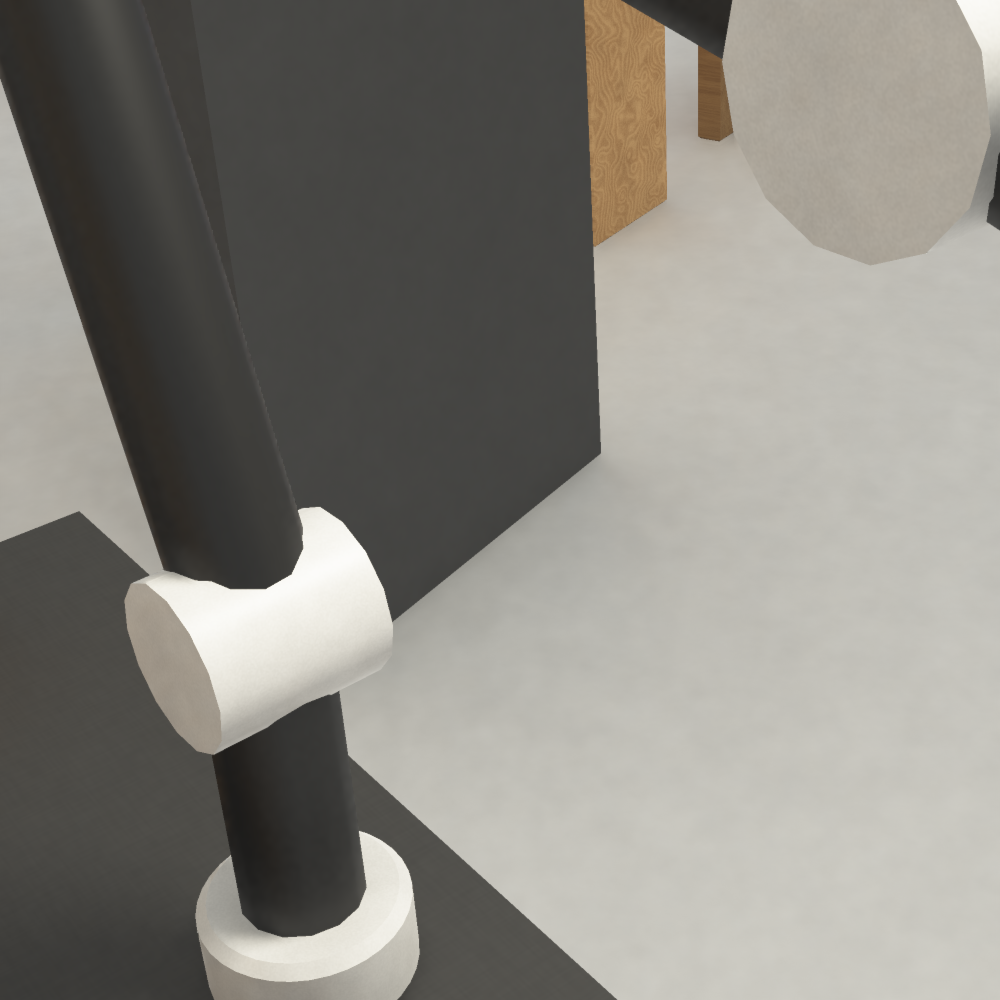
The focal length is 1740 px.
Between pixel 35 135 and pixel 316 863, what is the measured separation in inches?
9.39

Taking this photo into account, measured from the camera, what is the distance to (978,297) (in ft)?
8.110

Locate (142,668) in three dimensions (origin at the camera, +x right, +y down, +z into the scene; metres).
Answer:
(-0.109, 0.052, 0.533)

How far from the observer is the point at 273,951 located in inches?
22.06

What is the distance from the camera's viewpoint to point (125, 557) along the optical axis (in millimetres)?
833

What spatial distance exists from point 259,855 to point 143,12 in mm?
257

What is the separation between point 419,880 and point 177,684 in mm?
161

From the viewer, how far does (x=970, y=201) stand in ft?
0.865

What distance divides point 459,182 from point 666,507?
1.620 ft

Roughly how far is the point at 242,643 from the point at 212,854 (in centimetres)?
18.6

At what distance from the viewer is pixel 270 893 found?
21.90 inches

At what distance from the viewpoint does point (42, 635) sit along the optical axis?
0.782m

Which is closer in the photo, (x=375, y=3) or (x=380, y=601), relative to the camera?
(x=380, y=601)

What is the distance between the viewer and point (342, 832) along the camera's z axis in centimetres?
55.5

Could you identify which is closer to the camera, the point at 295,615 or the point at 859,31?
the point at 859,31

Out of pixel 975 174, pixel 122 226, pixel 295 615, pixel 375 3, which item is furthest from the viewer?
pixel 375 3

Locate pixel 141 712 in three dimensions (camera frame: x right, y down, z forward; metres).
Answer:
(-0.150, 0.089, 0.729)

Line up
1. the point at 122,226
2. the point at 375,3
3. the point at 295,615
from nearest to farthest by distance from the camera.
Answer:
the point at 122,226, the point at 295,615, the point at 375,3

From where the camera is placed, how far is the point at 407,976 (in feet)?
1.915

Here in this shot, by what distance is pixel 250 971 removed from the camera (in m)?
0.557

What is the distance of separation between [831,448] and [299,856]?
1.669 meters

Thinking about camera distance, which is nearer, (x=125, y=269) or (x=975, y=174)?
(x=975, y=174)

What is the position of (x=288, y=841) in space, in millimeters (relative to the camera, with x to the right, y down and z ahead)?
(-66, 107, 544)
